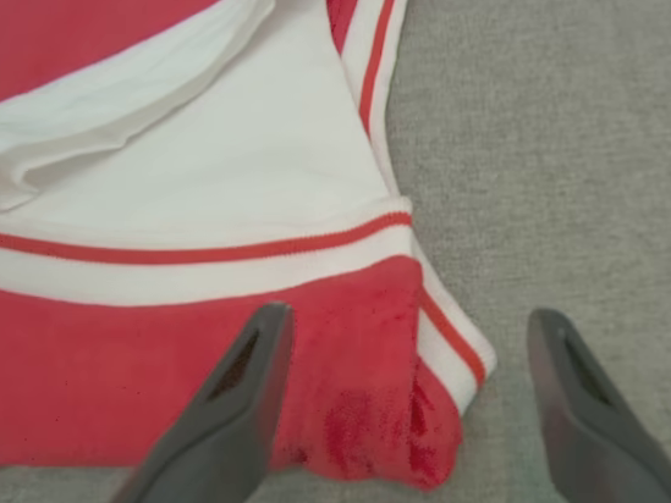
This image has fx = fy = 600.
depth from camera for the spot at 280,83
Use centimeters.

Approximately 17.2 cm.

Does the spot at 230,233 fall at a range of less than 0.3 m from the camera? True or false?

True.

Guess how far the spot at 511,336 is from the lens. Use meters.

Approximately 0.132 m.

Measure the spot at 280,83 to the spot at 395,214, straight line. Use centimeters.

Approximately 5.6 cm.

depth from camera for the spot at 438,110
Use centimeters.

Approximately 16.9 cm.

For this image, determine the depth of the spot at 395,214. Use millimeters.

Approximately 142 mm.

